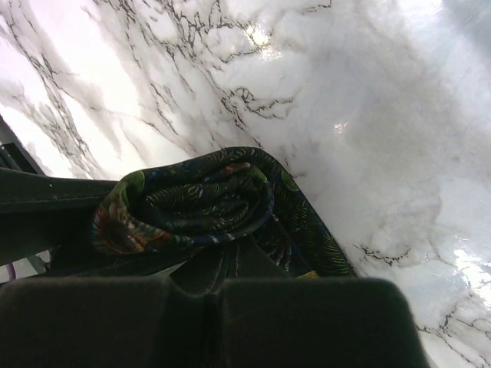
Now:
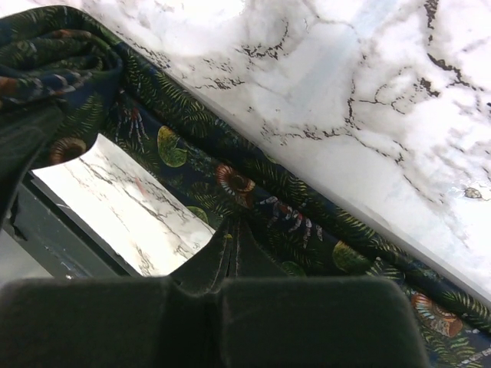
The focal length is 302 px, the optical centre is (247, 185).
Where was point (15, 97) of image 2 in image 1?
moved
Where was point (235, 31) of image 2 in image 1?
[359, 234]
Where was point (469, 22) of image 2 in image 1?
out of view
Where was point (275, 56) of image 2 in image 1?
[389, 263]
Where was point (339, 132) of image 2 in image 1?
[430, 331]
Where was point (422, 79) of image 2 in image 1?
out of view
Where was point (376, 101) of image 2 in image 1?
[472, 325]
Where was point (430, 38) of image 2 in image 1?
out of view
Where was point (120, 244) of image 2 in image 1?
hidden
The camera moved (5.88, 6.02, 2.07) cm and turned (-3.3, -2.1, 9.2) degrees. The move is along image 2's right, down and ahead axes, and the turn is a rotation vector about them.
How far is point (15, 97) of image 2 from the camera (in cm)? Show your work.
In image 1: it moved, so can't triangulate
Depth by eye ≈ 9.5 cm
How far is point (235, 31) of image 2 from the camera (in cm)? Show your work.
In image 1: (359, 234)
Lens distortion: small
Without the rotation = (359, 234) rotated by (3.3, 2.1, -9.2) degrees = (376, 197)
Parallax in y = 197 - 31 = 166 px
Pixels from centre = 197 - 185 = 12 px
Depth = (focal length · move down - pixels from centre · move ahead) / parallax = (302 · 6.02 - 12 · 2.07) / 166 = (1818.04 - 24.84) / 166 = 1793.2 / 166 = 10.8 cm
